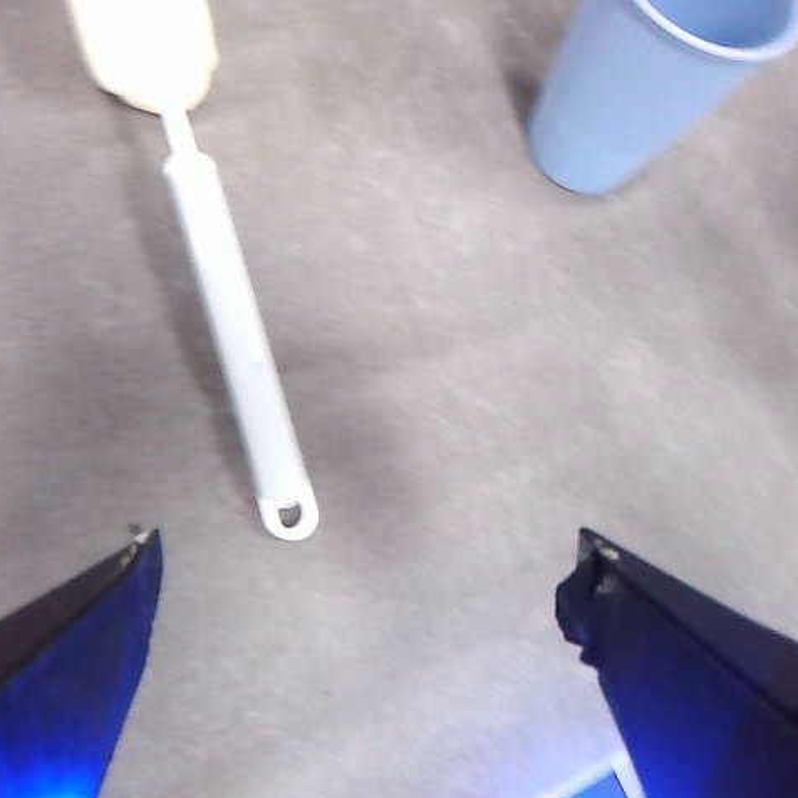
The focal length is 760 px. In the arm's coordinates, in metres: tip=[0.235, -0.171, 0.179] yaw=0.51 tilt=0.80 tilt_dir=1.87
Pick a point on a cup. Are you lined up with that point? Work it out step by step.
Cup: pixel (656, 86)
Going straight down, the gripper lands at: (275, 673)
Offset right in the picture ≈ 0.134 m
Offset up in the picture ≈ 0.216 m
Picture right, in the arm's axes = (cos(yaw), sin(yaw)) = (cos(0.51), sin(0.51)) = (0.873, 0.488)
Picture up, in the arm's axes = (-sin(yaw), cos(yaw)) = (-0.488, 0.873)
Move = offset right × picture right + offset up × picture up = 0.134 × (0.873, 0.488) + 0.216 × (-0.488, 0.873) = (0.012, 0.254) m
Goal = tip + move = (0.235, -0.171) + (0.012, 0.254) = (0.247, 0.083) m
Length of the move = √(0.012² + 0.254²) = 0.254 m
Lined up (within 0.02 m)? 0.254 ≥ 0.02, so no
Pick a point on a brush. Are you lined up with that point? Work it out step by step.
Brush: pixel (233, 327)
Going straight down, the gripper lands at: (275, 673)
Offset right in the picture ≈ -0.024 m
Offset up in the picture ≈ 0.127 m
Picture right, in the arm's axes = (cos(yaw), sin(yaw)) = (cos(0.51), sin(0.51)) = (0.873, 0.488)
Picture up, in the arm's axes = (-sin(yaw), cos(yaw)) = (-0.488, 0.873)
Move = offset right × picture right + offset up × picture up = -0.024 × (0.873, 0.488) + 0.127 × (-0.488, 0.873) = (-0.083, 0.099) m
Goal = tip + move = (0.235, -0.171) + (-0.083, 0.099) = (0.152, -0.072) m
Length of the move = √((-0.083)² + 0.099²) = 0.129 m
Lined up (within 0.02 m)? 0.129 ≥ 0.02, so no
